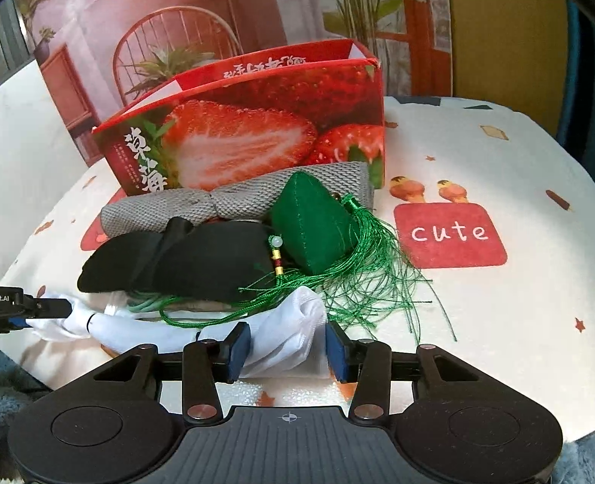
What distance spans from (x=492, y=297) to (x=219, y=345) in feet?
0.586

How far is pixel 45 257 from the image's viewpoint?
31.5 cm

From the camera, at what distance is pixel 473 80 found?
486mm

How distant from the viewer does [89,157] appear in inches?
31.90

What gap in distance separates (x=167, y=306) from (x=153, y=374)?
144mm

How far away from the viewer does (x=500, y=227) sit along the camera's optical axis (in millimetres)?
205

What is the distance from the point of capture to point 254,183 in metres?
0.254

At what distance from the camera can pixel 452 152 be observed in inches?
11.78

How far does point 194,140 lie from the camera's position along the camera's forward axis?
24.5 cm

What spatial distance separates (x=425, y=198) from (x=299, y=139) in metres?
0.128

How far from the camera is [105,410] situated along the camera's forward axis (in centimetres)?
4.5

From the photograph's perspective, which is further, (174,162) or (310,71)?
(174,162)

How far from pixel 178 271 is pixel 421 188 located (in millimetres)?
233

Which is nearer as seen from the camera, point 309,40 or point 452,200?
point 452,200

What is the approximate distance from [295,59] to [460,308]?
0.390m

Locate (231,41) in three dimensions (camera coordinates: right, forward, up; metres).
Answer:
(-0.149, 0.540, 0.483)

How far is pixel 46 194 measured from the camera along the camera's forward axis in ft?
2.792

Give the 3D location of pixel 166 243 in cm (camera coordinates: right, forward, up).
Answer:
(-11.5, 23.2, 0.0)

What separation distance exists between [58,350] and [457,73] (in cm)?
85.3

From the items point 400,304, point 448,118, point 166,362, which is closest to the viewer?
point 166,362

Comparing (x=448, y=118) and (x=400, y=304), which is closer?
(x=400, y=304)

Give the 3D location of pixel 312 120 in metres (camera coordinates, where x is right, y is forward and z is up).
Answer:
(0.013, 0.224, 0.102)

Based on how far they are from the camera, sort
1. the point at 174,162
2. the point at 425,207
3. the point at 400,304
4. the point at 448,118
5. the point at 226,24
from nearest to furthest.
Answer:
the point at 400,304
the point at 425,207
the point at 174,162
the point at 448,118
the point at 226,24
